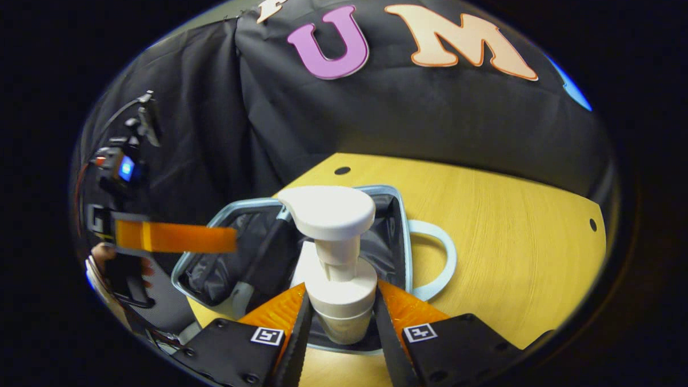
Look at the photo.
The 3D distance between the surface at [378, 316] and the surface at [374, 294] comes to 2 cm.
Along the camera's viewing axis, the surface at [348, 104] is 53 cm out.
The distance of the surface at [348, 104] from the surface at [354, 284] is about 59 cm.
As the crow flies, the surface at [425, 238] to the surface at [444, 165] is 32 cm.
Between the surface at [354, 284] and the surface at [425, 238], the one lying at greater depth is the surface at [425, 238].
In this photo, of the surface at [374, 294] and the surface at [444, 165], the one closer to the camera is the surface at [374, 294].
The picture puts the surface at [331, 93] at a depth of 53 cm.
